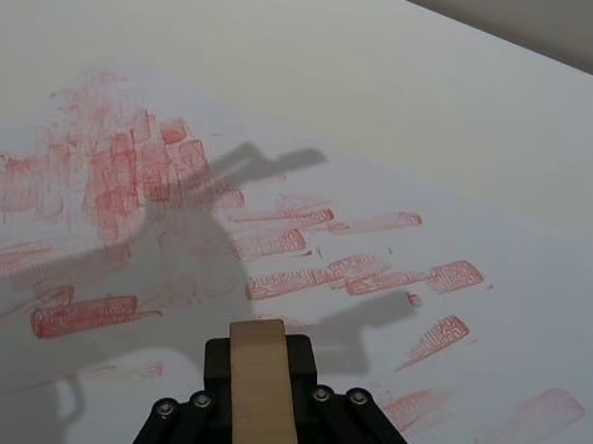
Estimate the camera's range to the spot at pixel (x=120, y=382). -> 7.3 inches
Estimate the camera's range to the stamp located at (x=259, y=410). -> 5.4 inches
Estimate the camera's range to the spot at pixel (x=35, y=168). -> 9.7 inches
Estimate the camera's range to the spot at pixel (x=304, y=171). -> 10.1 inches
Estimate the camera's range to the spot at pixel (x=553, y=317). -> 8.6 inches
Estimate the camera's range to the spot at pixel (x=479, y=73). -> 12.1 inches
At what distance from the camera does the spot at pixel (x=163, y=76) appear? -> 11.7 inches
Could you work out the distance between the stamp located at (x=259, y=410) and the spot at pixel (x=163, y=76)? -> 8.6 inches
